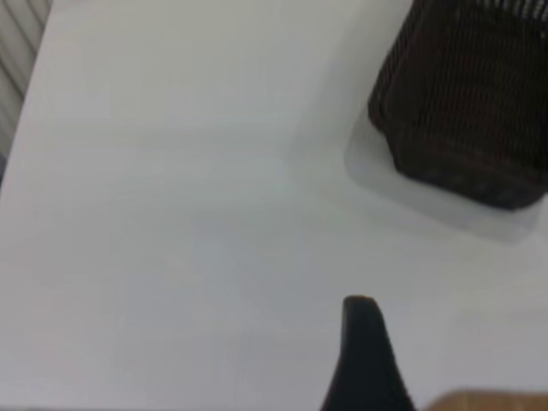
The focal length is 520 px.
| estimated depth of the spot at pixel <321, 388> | 47.6 cm |
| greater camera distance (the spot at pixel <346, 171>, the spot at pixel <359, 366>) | the spot at pixel <346, 171> |
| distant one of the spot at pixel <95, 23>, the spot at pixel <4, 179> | the spot at pixel <95, 23> |
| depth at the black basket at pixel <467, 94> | 60.1 cm |
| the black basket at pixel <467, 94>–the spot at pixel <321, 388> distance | 36.4 cm |
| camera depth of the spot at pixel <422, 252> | 53.0 cm |
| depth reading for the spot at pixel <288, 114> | 60.0 cm |
